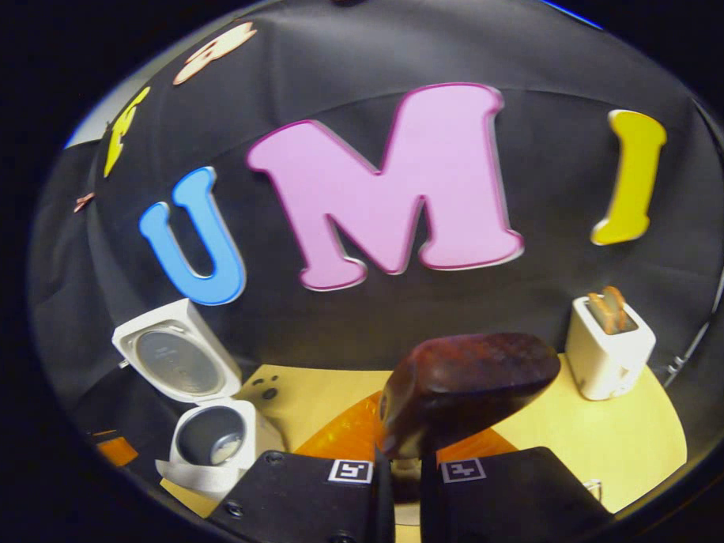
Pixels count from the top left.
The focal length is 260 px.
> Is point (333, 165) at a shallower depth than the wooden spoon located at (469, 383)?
No.
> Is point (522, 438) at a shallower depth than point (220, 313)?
Yes.
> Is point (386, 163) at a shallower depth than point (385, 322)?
Yes.
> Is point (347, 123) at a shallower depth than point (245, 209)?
Yes.
